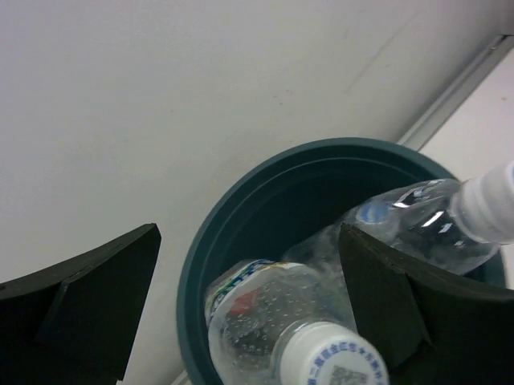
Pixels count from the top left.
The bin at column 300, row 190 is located 0.176 metres from the end effector's fingertips.
